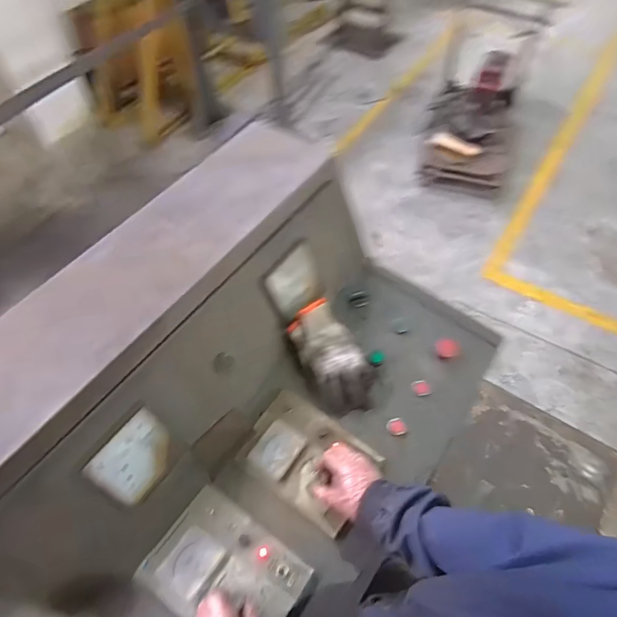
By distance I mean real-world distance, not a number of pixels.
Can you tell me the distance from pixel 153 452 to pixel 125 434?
0.057 metres

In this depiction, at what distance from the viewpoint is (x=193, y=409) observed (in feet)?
2.060

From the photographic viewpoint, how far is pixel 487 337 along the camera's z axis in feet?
2.847

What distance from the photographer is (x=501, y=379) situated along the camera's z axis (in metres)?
2.410

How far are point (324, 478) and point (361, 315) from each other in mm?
346

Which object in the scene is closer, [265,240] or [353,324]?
[265,240]

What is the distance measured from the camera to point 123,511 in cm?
56.3

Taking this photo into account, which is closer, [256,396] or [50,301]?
[50,301]

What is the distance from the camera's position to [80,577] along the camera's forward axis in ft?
1.790

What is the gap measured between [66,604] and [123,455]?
0.219m

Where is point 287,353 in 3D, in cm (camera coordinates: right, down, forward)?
(-3.6, 8.4, 77.2)

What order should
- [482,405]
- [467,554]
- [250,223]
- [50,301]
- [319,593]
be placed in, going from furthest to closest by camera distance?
[482,405] > [250,223] > [319,593] > [50,301] > [467,554]

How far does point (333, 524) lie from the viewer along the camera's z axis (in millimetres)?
650

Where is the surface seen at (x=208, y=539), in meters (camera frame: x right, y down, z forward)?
(-0.142, 0.332, 0.591)

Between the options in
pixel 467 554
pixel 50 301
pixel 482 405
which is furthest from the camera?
pixel 482 405

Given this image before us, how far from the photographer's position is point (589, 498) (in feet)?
4.424

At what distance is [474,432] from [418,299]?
34.51 inches

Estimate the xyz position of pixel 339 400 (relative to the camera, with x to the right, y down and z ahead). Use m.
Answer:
(0.054, 0.162, 0.734)

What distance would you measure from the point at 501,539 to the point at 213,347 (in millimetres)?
438

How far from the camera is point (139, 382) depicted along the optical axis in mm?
542

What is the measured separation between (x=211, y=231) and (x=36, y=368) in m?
0.306

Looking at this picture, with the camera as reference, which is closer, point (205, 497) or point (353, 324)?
point (205, 497)

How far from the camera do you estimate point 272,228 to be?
2.214 feet
